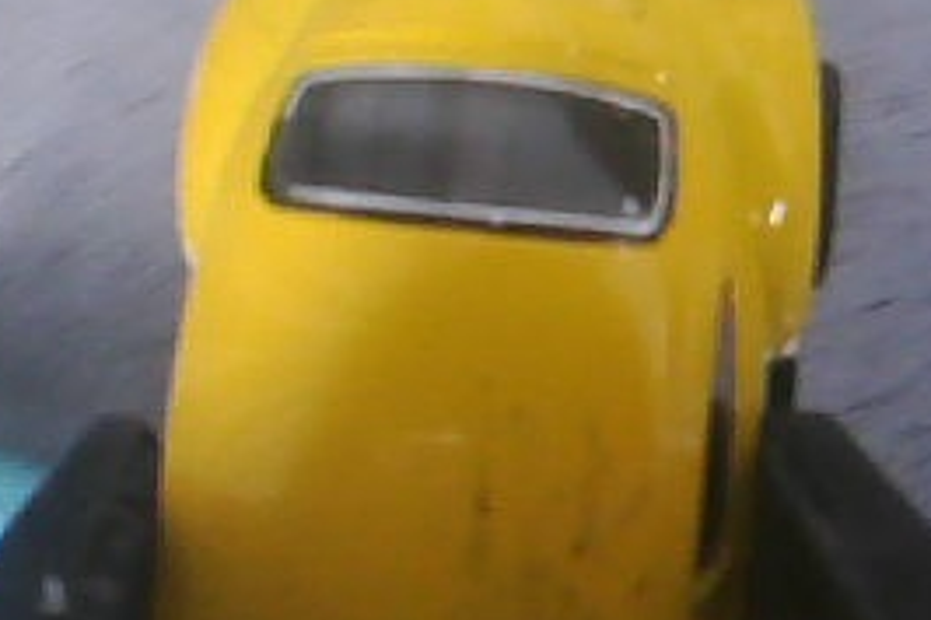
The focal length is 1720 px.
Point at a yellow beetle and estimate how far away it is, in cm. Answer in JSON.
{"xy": [509, 141], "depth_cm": 10.3}
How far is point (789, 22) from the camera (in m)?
0.13
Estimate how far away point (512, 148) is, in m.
0.10
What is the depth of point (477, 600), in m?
0.10
